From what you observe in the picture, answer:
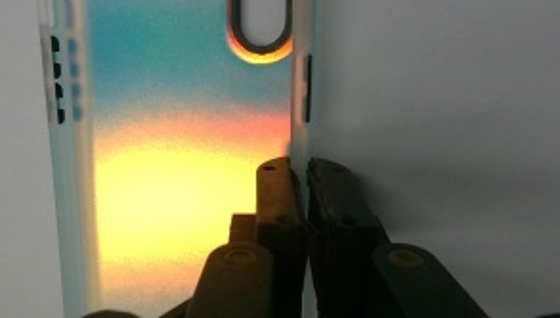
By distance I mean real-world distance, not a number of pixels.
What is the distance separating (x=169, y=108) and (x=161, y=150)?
12 mm

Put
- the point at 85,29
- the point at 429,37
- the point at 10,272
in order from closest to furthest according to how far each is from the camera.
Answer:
the point at 429,37 < the point at 85,29 < the point at 10,272

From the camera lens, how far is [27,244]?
137 millimetres

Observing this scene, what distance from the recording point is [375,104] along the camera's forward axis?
10.1 centimetres

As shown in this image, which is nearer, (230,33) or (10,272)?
(230,33)

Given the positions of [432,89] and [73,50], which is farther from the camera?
[73,50]

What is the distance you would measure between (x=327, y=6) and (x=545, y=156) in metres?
0.060

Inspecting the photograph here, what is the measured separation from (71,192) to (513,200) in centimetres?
12.3

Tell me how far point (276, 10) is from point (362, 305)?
0.070 m

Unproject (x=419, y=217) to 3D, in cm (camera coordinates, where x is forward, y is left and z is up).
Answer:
(10.4, -3.4, -1.4)

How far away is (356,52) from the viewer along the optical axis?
0.100 metres

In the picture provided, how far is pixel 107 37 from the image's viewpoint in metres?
0.114

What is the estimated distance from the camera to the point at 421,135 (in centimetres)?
10.0

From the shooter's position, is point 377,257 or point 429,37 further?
point 429,37

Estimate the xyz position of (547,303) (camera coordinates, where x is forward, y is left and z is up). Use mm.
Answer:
(100, -64, -34)

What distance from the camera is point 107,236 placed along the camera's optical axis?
12.8cm

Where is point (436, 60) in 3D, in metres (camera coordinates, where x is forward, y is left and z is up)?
(0.096, -0.036, 0.022)

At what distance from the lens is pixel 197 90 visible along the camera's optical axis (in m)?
0.111

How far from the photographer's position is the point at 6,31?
123 mm

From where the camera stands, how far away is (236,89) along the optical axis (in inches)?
4.27

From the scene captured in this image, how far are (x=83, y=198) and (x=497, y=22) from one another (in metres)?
0.122

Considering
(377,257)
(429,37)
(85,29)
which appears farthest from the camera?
(85,29)
